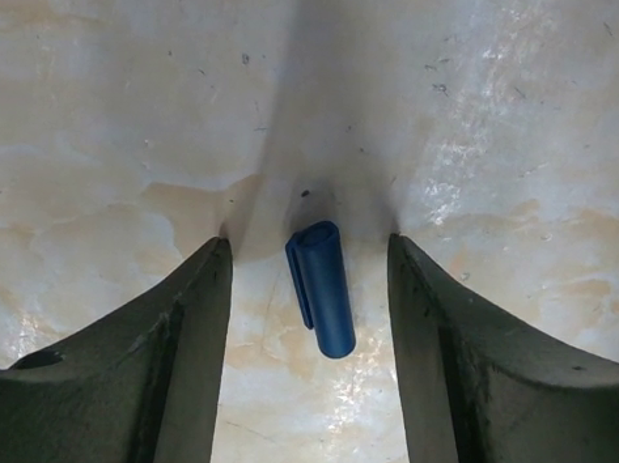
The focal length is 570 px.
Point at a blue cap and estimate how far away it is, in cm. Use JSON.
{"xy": [321, 288], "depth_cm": 14.9}
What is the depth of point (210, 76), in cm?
12.9
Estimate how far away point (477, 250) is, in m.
0.153
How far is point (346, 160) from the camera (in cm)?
13.9
